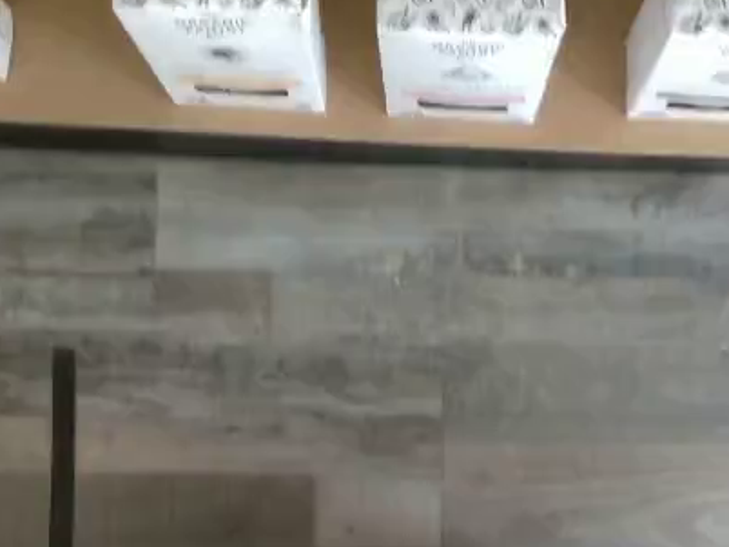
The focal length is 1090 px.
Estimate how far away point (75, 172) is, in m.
0.939
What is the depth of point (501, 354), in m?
0.943
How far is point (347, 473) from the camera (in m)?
0.927
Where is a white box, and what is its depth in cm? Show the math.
Position in the image: (218, 9)
Edges: (122, 20), (318, 20)
Size in the image = 318 - 122 = 196 px
Physical size: about 12.6 cm
Distance from the camera = focal length * physical size / size in the image = 1090 * 12.6 / 196 = 70.1 cm
